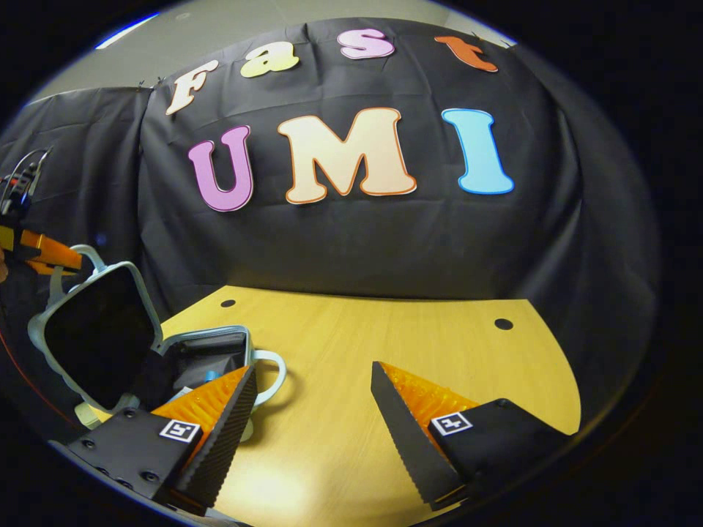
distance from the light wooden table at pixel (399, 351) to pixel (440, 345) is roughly 98 millimeters
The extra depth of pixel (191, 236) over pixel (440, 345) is 306 millimeters.
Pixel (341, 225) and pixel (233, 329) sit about 431 millimeters from each other.
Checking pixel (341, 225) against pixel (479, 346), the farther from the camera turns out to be pixel (341, 225).
